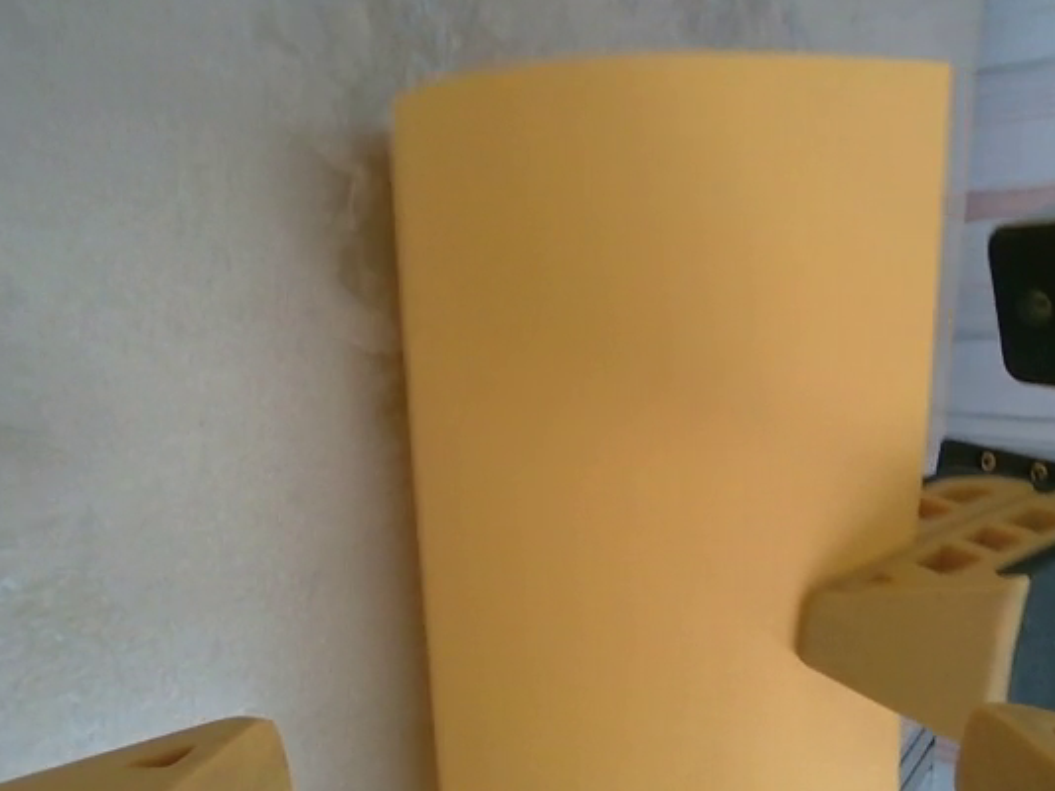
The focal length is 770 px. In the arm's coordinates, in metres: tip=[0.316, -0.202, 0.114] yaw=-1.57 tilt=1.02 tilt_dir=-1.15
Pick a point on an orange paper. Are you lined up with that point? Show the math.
Orange paper: pixel (670, 258)
Spot straight below the gripper: (195, 608)
Offset right in the picture ≈ 0.042 m
Offset up in the picture ≈ 0.065 m
Picture right, in the arm's axes = (cos(yaw), sin(yaw)) = (cos(-1.57), sin(-1.57)) = (0.001, -1.000)
Picture up, in the arm's axes = (-sin(yaw), cos(yaw)) = (1.000, 0.001)
Move = offset right · picture right + offset up · picture up = 0.042 · (0.001, -1.000) + 0.065 · (1.000, 0.001) = (0.065, -0.042) m
New position = tip + move = (0.316, -0.202) + (0.065, -0.042) = (0.381, -0.244) m
Distance to move = √(0.065² + (-0.042)²) = 0.077 m
Lined up (within 0.02 m)? 0.077 ≥ 0.02, so no
